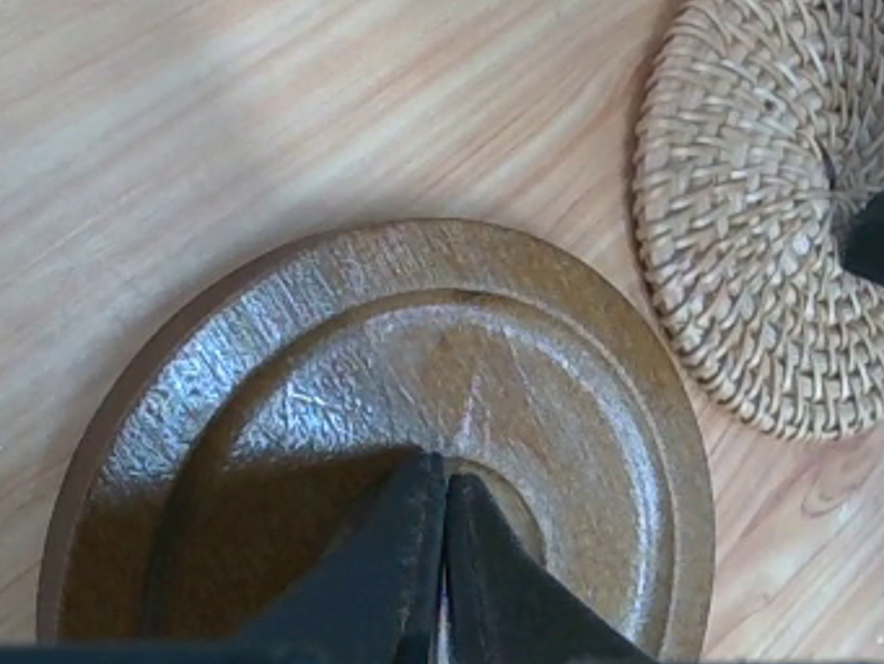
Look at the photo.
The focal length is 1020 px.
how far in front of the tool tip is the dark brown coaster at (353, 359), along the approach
approx. 0.7 centimeters

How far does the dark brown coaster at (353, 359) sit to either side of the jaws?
left: 1.2 centimeters

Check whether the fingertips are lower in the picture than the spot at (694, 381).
yes

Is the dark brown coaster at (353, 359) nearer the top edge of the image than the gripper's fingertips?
yes

